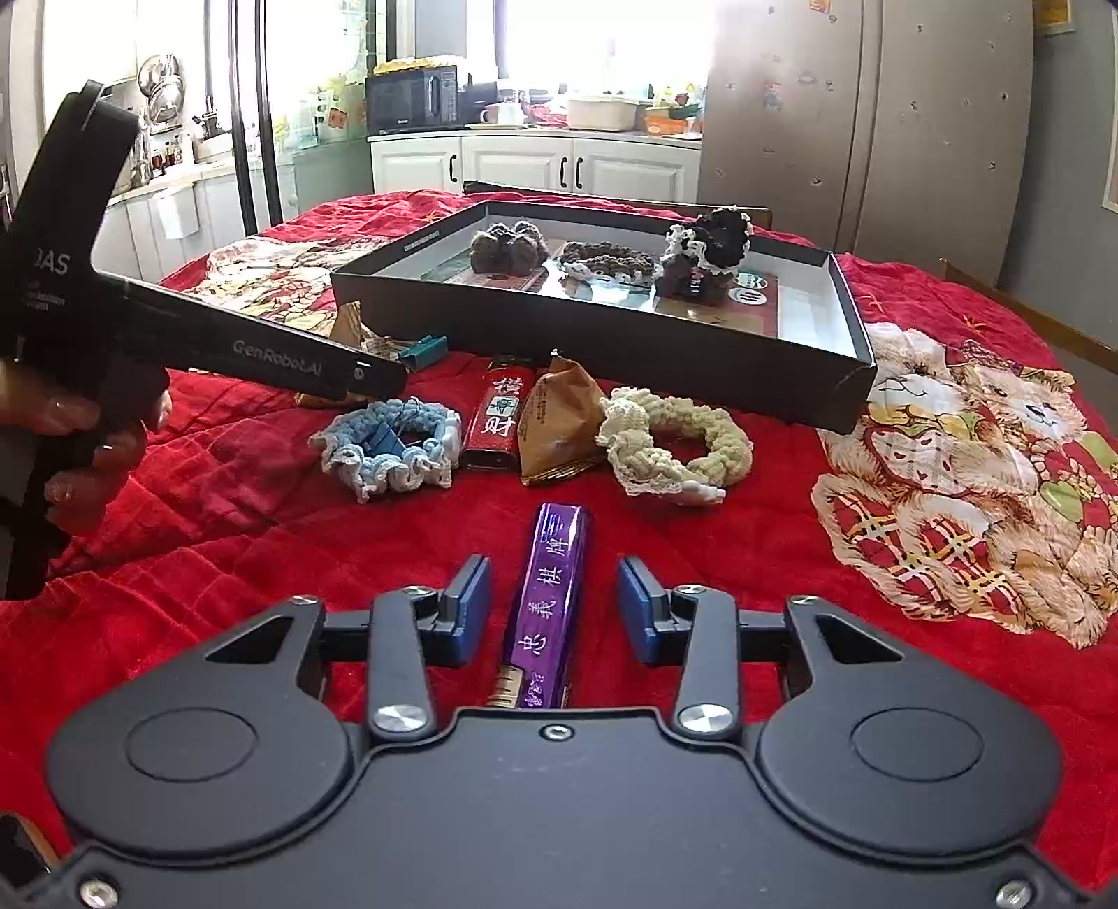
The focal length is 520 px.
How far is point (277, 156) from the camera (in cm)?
161.5
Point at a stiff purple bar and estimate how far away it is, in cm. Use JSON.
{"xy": [549, 602], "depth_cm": 15.1}
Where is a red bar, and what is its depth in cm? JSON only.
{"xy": [497, 417], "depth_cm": 22.8}
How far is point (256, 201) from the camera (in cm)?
158.8
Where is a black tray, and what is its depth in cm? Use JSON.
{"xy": [601, 336], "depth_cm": 25.8}
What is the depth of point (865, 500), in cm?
19.8
